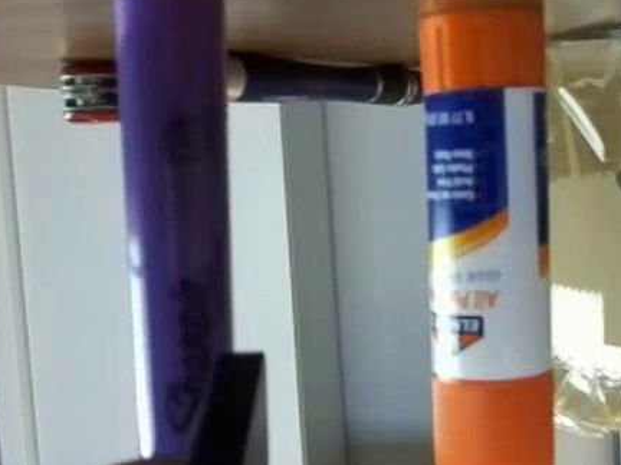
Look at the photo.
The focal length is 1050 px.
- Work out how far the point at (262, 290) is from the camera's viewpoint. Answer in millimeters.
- I'd say 2431 millimeters.
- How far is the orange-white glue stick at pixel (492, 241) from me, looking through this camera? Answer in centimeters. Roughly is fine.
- That's 22 centimeters.
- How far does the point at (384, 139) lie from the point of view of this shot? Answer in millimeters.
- I'd estimate 2737 millimeters.
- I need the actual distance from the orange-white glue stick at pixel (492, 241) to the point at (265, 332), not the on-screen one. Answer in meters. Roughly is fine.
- 2.23 meters
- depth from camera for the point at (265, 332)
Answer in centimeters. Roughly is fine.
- Maybe 243 centimeters.
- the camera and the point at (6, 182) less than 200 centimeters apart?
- No.
